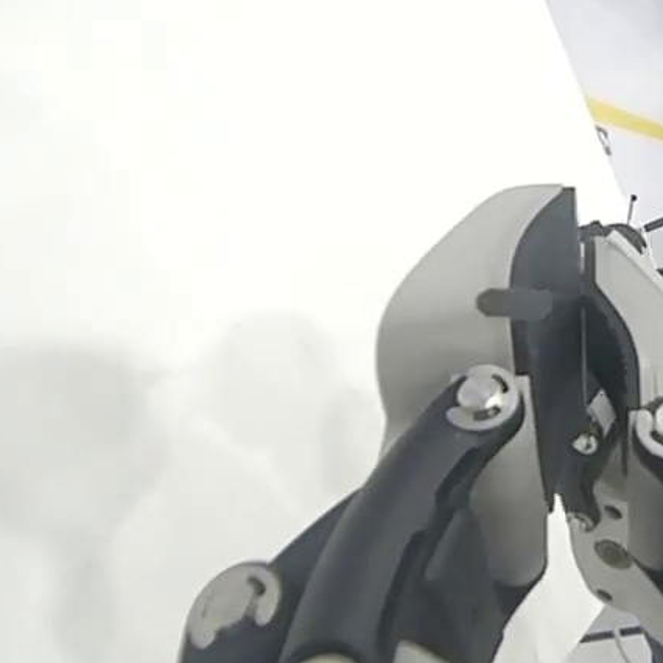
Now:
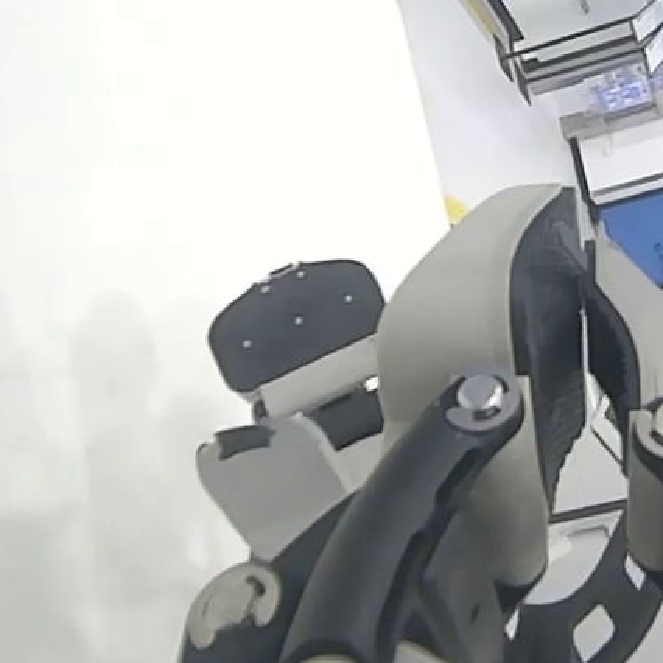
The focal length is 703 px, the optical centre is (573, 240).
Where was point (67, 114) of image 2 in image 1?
[199, 83]
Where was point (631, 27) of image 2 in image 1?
out of view
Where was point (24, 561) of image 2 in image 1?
[250, 524]
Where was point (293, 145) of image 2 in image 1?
[425, 72]
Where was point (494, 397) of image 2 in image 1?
moved
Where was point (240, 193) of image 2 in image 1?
[382, 133]
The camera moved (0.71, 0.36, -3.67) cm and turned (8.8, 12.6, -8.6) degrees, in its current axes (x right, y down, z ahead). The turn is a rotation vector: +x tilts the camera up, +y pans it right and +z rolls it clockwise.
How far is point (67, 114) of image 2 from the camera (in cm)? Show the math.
In image 1: (199, 83)
Lens distortion: small
Corrected for the turn = (199, 83) rotated by (-8.8, -12.6, 8.6) degrees = (12, 105)
Shift in x = 12 - 67 = -55 px
Pixels from centre = 12 - 573 = -561 px
Depth = (focal length * move right - pixels from centre * move ahead) / shift = (703 * 0.71 - (-561) * (-3.67)) / (-55) = (499.13 - 2058.87) / (-55) = -1559.74 / (-55) = 28.4 cm
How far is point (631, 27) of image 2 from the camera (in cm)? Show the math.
In image 1: out of view, so can't triangulate
Depth by eye ~ 393.2 cm
